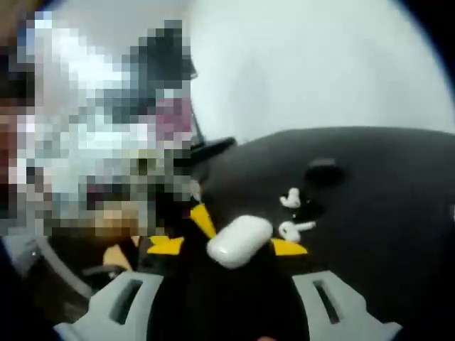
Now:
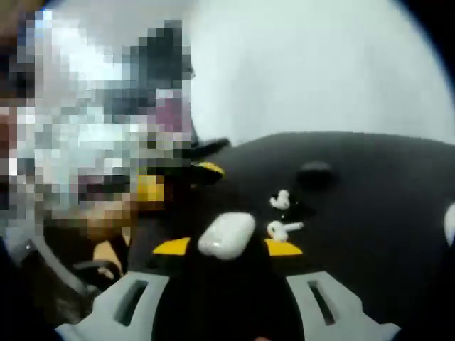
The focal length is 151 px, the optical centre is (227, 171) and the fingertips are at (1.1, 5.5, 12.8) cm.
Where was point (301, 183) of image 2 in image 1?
[311, 180]
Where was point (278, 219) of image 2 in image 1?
[290, 218]
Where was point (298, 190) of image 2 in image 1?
[309, 188]
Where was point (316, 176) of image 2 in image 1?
[326, 172]
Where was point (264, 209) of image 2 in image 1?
[274, 208]
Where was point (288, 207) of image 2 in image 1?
[300, 206]
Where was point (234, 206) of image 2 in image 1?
[244, 207]
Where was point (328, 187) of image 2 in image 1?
[338, 184]
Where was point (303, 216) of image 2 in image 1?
[315, 214]
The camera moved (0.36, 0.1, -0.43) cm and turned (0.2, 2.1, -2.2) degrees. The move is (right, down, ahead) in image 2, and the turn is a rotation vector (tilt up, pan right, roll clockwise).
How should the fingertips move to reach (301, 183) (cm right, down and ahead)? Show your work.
In image 1: (311, 180)
Lens distortion: too large to triangulate
Estimated depth: about 20.2 cm
Right of the camera: about 10.8 cm
Down from the camera: about 1.7 cm
Offset = (right, down, depth) - fingertips = (10.8, 1.7, 20.2) - (1.1, 5.5, 12.8) = (9.7, -3.8, 7.4) cm
If I closed now, would that point be between the fingertips? no
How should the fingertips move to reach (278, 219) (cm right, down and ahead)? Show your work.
In image 1: (290, 218)
Lens distortion: small
Without the rotation = (290, 218) rotated by (-0.2, -2.1, 2.2) degrees = (282, 220)
Shift in x = 282 - 278 = 4 px, too small to triangulate
Estimated depth: about 15.1 cm
Right of the camera: about 5.5 cm
Down from the camera: about 5.1 cm
Offset = (right, down, depth) - fingertips = (5.5, 5.1, 15.1) - (1.1, 5.5, 12.8) = (4.4, -0.4, 2.3) cm
If I closed now, would that point be between the fingertips? no
